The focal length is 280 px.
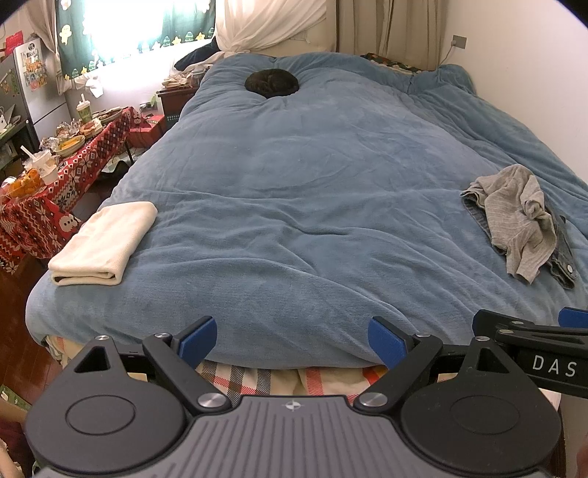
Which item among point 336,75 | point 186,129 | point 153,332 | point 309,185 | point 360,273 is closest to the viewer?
point 153,332

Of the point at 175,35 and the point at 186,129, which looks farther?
the point at 175,35

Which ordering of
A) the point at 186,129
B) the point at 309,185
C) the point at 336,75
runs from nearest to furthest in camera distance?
the point at 309,185, the point at 186,129, the point at 336,75

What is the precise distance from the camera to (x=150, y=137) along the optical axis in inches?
66.85

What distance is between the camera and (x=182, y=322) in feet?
1.095

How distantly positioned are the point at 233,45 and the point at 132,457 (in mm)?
2101

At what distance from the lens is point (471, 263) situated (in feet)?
1.331

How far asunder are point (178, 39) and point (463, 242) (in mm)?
2276

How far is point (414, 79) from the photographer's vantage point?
1.321 metres

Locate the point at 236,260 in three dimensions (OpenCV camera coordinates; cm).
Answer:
(-8.7, 0.2, 40.5)

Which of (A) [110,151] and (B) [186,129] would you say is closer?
(B) [186,129]

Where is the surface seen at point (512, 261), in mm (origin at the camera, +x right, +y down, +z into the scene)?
(392, 5, 381)

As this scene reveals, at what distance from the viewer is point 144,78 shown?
1699 mm

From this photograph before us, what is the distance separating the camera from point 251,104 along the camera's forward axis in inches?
37.92

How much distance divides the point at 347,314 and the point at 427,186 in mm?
364

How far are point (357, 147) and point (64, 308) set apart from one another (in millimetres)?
721

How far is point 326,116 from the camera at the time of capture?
2.657 ft

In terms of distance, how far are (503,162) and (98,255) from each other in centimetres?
120.5

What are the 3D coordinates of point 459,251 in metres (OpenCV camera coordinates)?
(0.292, -0.013, 0.425)

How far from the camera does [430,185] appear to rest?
1.769ft

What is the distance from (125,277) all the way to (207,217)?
0.673ft

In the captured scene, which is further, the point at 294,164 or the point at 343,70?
the point at 343,70

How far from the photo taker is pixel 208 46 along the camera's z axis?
59.31 inches
